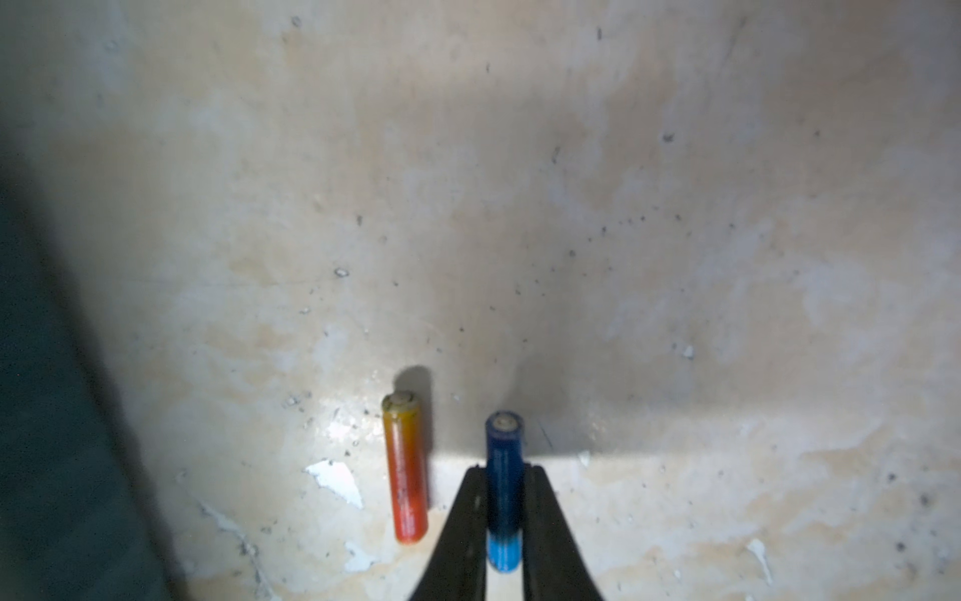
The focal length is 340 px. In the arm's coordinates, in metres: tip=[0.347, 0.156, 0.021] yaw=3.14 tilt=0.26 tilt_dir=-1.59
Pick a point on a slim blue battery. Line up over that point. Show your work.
Slim blue battery: pixel (504, 441)
Spot straight below the gripper: (491, 488)
Offset right in the picture ≈ 0.003 m
Offset up in the picture ≈ 0.018 m
Picture right, in the arm's axes = (cos(yaw), sin(yaw)) = (cos(3.14), sin(3.14)) = (-1.000, 0.002)
Picture up, in the arm's axes = (-sin(yaw), cos(yaw)) = (-0.002, -1.000)
Move = offset right * picture right + offset up * picture up = 0.003 * (-1.000, 0.002) + 0.018 * (-0.002, -1.000) = (-0.003, -0.018) m
Target = tip + move = (0.347, 0.156) + (-0.003, -0.018) = (0.344, 0.138) m
Length of the move = sqrt((-0.003)^2 + (-0.018)^2) = 0.018 m
Lined up already (within 0.02 m)? 0.018 < 0.02, so yes
